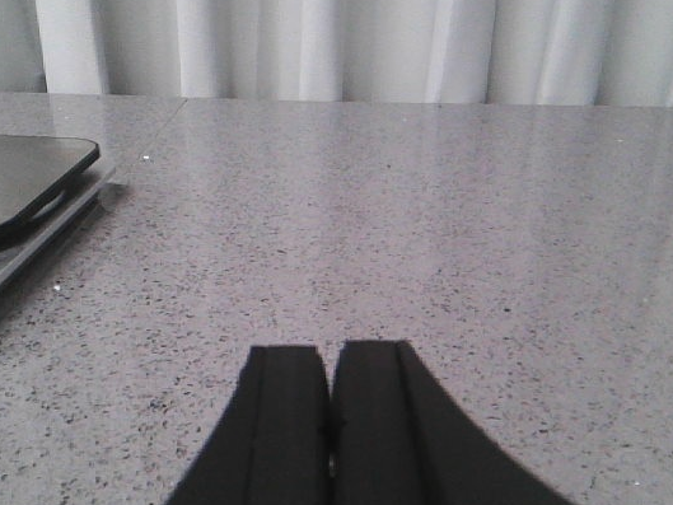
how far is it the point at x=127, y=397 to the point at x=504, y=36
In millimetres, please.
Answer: Around 581 millimetres.
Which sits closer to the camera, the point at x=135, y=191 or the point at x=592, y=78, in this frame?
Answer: Looks like the point at x=135, y=191.
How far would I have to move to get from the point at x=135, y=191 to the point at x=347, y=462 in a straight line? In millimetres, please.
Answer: 386 millimetres
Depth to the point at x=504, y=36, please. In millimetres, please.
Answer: Roughly 676 millimetres.
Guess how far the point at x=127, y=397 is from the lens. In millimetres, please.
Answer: 246 millimetres from the camera.
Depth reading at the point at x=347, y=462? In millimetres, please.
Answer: I'd say 80 millimetres.
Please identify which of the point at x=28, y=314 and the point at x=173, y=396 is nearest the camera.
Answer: I'd say the point at x=173, y=396.
